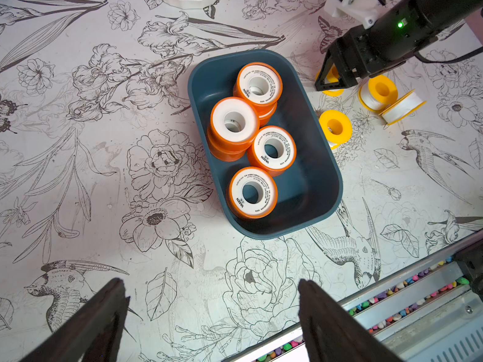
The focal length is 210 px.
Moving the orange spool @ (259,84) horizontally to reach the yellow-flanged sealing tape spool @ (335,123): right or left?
Right.

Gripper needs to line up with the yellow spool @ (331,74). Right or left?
Right.

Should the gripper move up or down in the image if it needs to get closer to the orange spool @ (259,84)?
Up.

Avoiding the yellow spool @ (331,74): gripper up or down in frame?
Down.

